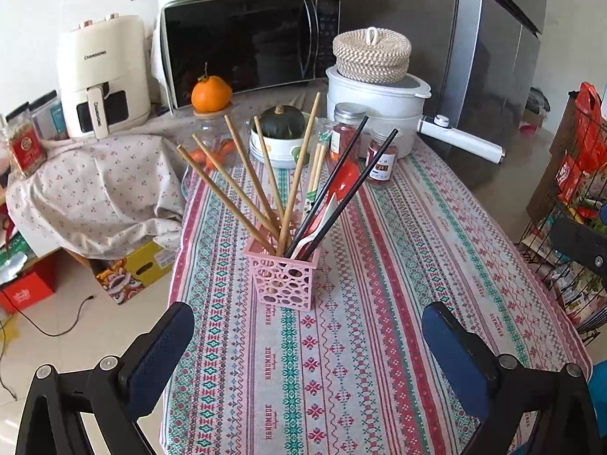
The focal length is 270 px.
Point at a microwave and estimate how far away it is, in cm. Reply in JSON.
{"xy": [256, 39], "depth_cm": 51.4}
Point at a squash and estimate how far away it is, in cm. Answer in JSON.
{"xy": [284, 121], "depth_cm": 50.5}
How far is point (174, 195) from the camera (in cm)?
60.9
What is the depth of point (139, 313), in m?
0.617
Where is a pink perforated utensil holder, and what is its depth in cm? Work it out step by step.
Position in the image: (281, 282)
Edge pixels: (250, 270), (314, 279)
Apparent size = √((314 − 250)² + (279 − 270)²) = 65 px
True size ≈ 7.0 cm
Depth = focal length × true size / apparent size = 270 × 7.0 / 65 = 29.1 cm
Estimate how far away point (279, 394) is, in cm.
25.0
